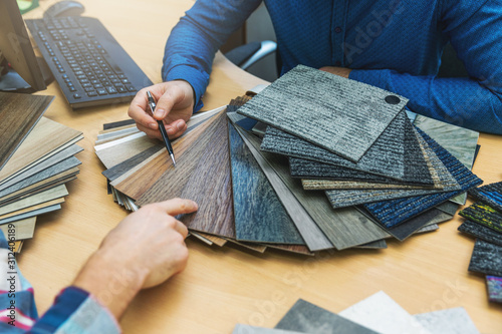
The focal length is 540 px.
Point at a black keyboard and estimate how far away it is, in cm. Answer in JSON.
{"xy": [87, 61], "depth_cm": 97.0}
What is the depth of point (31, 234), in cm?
65.6
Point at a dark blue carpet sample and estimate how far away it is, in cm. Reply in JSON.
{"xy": [427, 201], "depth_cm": 67.0}
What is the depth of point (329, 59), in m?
1.055
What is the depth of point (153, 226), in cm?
61.8
